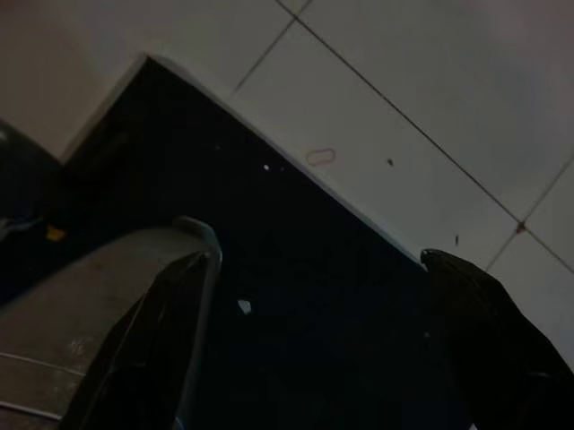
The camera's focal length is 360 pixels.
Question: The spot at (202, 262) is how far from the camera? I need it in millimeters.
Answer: About 111 mm from the camera.

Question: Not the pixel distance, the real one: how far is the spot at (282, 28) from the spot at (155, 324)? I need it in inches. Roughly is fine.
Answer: 22 in

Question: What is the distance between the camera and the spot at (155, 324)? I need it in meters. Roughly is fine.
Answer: The spot at (155, 324) sits about 0.07 m away.

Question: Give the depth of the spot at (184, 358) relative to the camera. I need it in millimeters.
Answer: Depth: 81 mm.

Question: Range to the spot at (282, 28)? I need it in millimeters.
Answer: Close to 544 mm.

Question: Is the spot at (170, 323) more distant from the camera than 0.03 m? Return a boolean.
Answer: True

